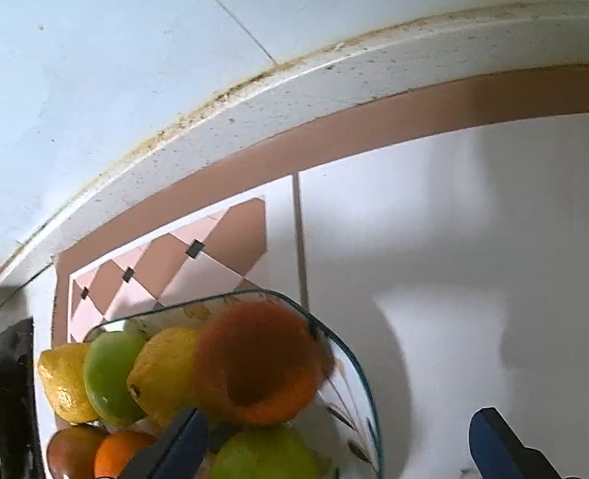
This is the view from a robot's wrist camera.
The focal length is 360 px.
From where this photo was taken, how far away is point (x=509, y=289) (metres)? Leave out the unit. 0.146
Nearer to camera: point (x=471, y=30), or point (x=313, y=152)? point (x=471, y=30)
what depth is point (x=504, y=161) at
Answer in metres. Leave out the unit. 0.164
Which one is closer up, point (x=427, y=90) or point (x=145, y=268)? point (x=427, y=90)
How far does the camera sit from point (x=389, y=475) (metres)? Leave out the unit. 0.145
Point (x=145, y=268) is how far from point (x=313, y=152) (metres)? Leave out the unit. 0.160
